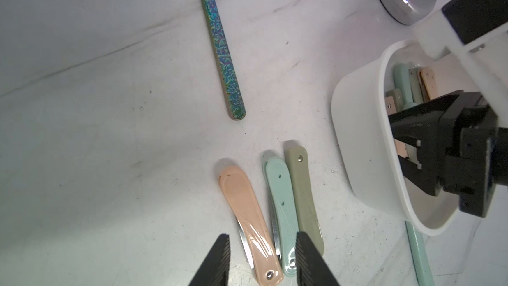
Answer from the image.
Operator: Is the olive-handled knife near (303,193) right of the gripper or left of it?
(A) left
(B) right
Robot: B
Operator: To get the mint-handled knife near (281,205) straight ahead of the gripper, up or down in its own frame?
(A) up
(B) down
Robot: B
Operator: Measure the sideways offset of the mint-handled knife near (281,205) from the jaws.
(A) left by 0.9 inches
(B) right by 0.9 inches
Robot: B
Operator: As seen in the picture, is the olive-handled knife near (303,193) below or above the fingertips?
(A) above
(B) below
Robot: A
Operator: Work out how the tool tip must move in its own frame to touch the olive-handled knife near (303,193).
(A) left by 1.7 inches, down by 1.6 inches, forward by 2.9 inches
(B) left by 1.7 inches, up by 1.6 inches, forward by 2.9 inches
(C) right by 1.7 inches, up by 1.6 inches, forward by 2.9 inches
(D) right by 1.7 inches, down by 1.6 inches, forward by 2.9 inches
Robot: D
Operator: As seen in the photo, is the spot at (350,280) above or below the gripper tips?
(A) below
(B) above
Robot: A
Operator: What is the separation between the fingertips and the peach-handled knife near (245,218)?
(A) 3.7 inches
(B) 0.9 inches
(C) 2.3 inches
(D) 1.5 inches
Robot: C
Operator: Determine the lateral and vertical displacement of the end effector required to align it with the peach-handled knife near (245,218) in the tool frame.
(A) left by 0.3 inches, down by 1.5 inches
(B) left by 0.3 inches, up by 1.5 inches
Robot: A
